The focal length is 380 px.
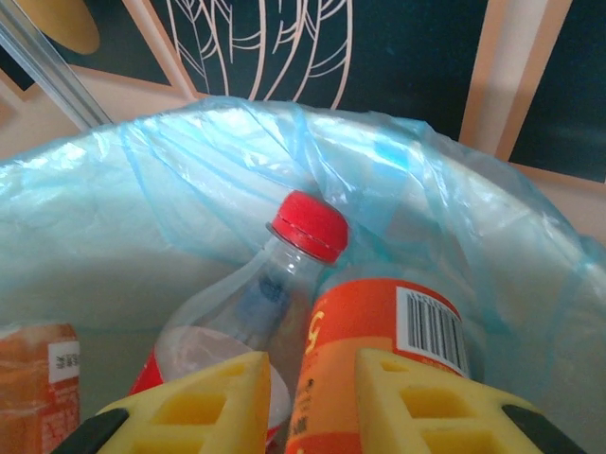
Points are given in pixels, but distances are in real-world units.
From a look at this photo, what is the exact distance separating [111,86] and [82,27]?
0.097 metres

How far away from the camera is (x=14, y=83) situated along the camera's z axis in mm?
534

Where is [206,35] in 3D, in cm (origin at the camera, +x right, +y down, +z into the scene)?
(-9.4, -19.2, 36.4)

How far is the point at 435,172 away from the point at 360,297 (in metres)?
0.051

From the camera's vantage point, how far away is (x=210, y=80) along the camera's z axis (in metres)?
0.420

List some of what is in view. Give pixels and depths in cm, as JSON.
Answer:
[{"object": "orange-labelled bottle", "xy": [379, 331], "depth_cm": 12.1}, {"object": "blue-green bag", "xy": [142, 218], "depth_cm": 18.0}, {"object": "red-capped bottle", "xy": [308, 227], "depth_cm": 14.9}]

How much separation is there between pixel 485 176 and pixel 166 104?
0.495 meters

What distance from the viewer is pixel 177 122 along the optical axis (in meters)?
0.134

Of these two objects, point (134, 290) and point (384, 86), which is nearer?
point (134, 290)

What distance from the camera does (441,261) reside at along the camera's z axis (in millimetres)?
142

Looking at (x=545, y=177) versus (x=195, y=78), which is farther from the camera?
(x=195, y=78)

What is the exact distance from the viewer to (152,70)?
459 millimetres

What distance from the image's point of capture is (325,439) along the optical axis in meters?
0.100

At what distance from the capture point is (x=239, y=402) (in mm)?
66

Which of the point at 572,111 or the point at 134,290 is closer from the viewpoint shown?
the point at 134,290

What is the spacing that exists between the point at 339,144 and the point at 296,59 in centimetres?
24.0

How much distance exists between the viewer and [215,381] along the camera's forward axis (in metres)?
0.073

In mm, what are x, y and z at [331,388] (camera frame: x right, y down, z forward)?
(9, 47, 112)
